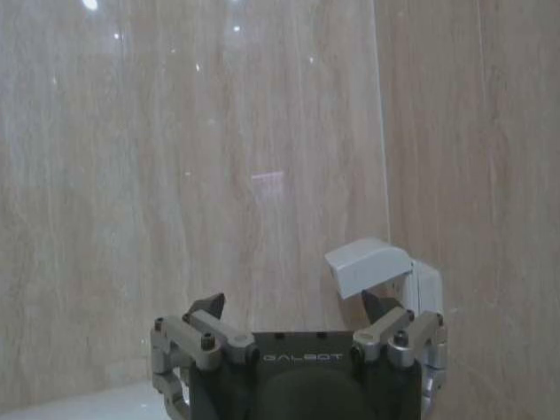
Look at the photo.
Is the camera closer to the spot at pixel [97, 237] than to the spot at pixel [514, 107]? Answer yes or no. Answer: No.
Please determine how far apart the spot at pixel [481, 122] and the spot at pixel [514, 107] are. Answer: 4.7 cm.
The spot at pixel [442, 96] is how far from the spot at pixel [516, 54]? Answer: 12.4 cm.
